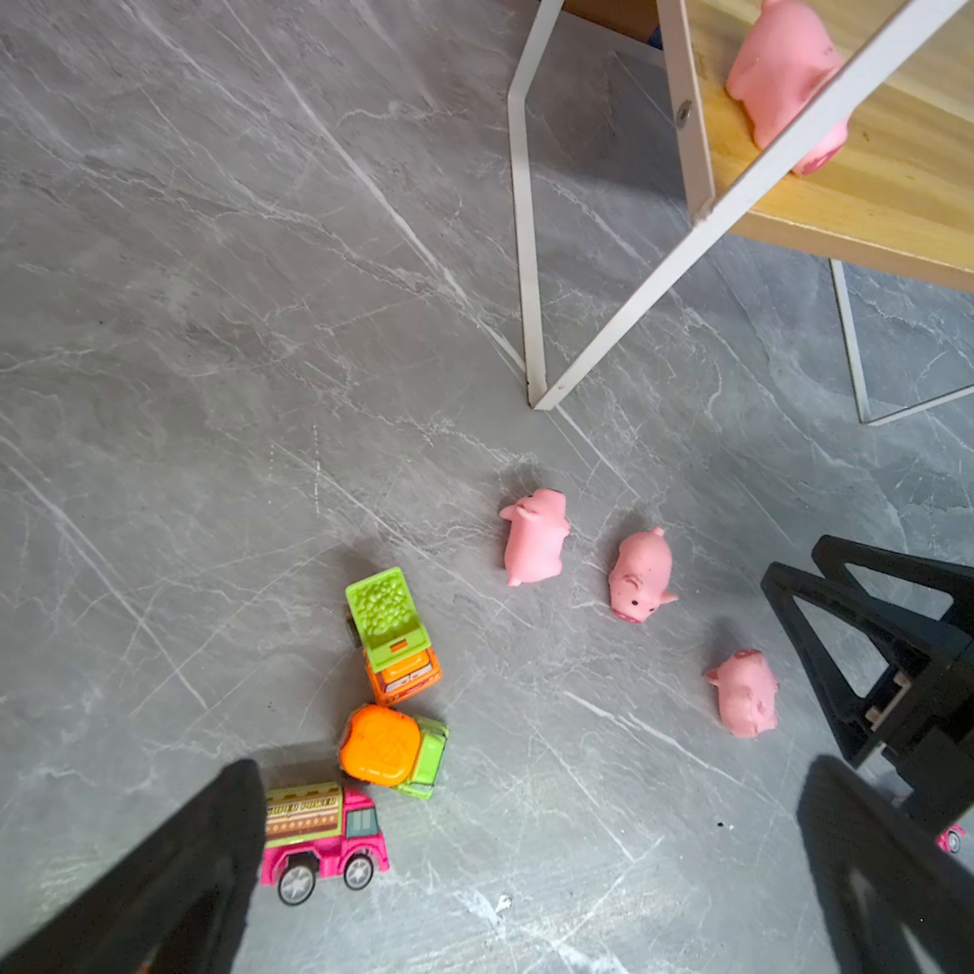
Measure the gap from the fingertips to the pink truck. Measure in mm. 161 mm
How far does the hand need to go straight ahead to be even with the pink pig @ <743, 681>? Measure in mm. 158 mm
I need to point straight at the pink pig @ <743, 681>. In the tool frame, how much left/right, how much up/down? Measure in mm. right by 116 mm / down by 140 mm
